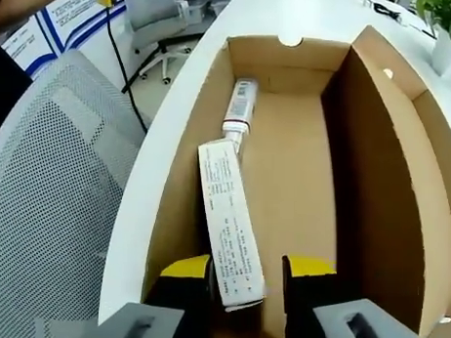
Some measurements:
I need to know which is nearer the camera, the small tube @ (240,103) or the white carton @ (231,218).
Of the small tube @ (240,103) and the white carton @ (231,218), nearest the camera position is the white carton.
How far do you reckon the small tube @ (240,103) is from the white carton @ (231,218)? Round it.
Straight-line distance, the small tube @ (240,103) to the white carton @ (231,218): 15 centimeters.
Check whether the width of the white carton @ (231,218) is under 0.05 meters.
yes
